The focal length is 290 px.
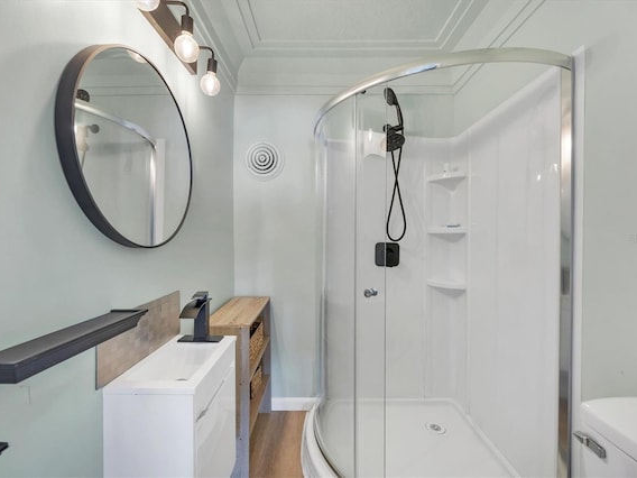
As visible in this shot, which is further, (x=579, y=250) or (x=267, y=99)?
(x=267, y=99)

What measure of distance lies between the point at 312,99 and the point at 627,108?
5.62 feet

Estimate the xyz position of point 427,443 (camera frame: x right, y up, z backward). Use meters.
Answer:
(0.61, -1.16, -1.64)

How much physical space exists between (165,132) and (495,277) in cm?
182

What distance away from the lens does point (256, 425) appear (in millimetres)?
1946

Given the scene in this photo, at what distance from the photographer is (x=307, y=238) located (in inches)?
85.5

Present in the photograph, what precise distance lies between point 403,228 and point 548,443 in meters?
1.21

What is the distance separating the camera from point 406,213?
1.86 meters

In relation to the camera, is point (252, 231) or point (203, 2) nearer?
point (203, 2)

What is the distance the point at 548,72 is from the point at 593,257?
2.52ft

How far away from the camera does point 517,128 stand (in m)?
1.43

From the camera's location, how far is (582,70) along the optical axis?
1.10 meters

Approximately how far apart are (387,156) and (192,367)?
152 centimetres

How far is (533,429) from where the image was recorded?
4.43 ft

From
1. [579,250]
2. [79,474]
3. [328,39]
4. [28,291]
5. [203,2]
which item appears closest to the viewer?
[28,291]

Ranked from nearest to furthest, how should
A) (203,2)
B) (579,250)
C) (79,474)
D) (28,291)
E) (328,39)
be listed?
(28,291), (79,474), (579,250), (203,2), (328,39)

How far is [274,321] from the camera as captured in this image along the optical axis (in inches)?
85.2

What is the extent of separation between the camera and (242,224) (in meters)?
2.17

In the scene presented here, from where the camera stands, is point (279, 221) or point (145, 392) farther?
point (279, 221)

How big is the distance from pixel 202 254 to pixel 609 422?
1.72 metres

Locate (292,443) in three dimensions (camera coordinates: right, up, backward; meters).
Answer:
(-0.17, -1.28, -1.78)

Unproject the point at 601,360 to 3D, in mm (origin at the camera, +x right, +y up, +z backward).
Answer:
(1011, -435, -1057)

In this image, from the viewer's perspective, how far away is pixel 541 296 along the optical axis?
1.30 m
